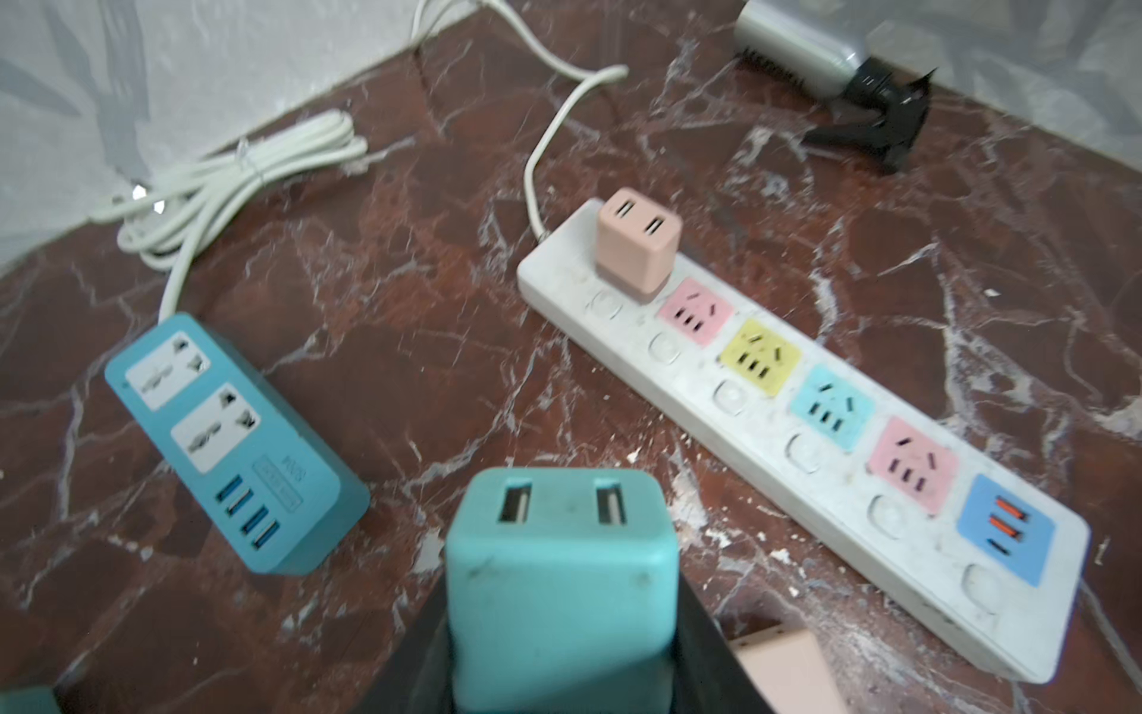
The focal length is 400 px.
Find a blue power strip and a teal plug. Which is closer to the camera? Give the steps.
Blue power strip: pixel (283, 499), depth ≈ 19.2 cm
Teal plug: pixel (561, 546), depth ≈ 6.6 cm
Depths: 6.6 < 19.2
Closer: teal plug
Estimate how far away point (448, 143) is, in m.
0.345
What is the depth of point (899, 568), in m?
0.178
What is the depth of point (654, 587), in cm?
6.6
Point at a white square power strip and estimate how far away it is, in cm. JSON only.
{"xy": [969, 546], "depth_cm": 18.0}
